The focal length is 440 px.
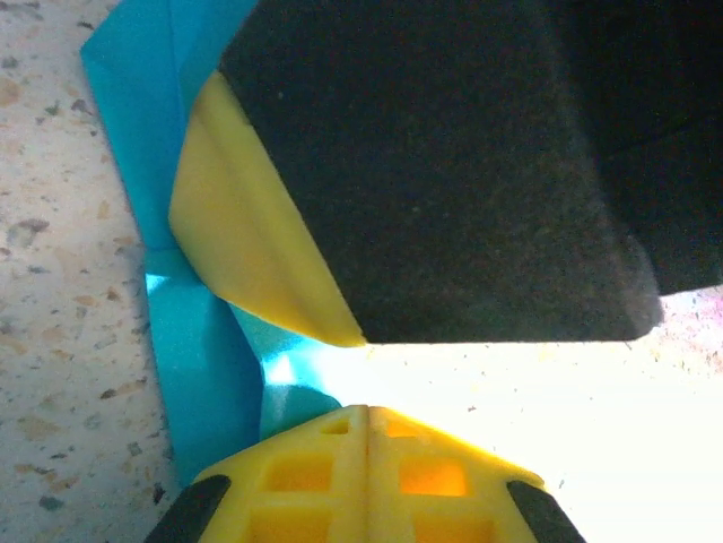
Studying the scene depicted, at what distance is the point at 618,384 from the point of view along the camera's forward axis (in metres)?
0.15

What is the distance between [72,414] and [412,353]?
0.07 meters

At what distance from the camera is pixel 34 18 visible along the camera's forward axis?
0.07 metres

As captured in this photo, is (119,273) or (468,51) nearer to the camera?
(468,51)

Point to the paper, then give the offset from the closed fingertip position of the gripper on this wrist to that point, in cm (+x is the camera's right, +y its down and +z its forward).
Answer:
(193, 375), offset (-3.2, -1.5, -1.4)

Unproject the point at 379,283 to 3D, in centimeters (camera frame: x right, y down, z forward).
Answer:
(0.2, 0.1, 5.0)

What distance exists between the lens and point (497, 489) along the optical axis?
0.06 metres

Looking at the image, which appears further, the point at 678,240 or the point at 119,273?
the point at 119,273

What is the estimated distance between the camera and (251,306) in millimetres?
64

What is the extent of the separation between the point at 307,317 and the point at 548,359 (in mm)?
101

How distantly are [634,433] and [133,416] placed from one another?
0.16m

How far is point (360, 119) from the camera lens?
0.142 ft

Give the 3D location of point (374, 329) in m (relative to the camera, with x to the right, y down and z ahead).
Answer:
(0.002, 0.007, 0.053)

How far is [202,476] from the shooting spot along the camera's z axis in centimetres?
6.4

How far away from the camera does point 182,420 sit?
78 mm

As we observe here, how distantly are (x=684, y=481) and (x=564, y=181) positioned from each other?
18.7cm

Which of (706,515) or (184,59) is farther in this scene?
(706,515)

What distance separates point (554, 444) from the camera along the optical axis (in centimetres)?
13.0
